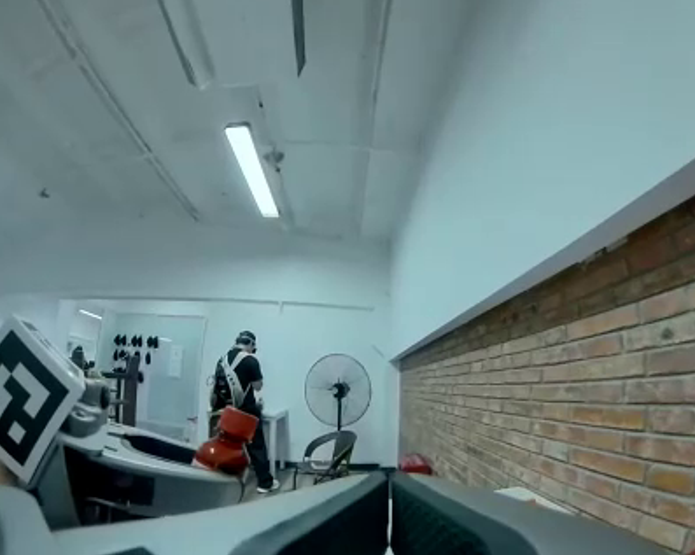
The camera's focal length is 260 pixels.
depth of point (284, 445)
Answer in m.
Approx. 2.82 m
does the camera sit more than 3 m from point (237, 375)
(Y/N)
N
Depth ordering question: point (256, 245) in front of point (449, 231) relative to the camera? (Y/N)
N
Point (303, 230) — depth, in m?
Approx. 4.01 m
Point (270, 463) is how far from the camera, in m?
Approx. 2.32 m
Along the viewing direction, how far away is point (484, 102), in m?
Approx. 1.03 m
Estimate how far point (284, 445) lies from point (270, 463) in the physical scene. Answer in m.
Approx. 0.51 m
